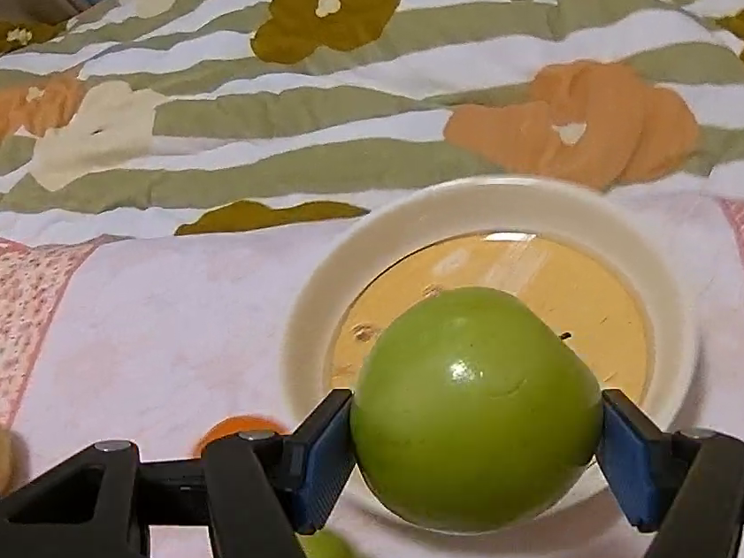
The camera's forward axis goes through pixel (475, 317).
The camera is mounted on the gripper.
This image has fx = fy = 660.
Measured from the camera, what are the coordinates of the green apple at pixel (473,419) along x right, y down, z forward? Please use meters.

(0.000, 0.030, 0.114)

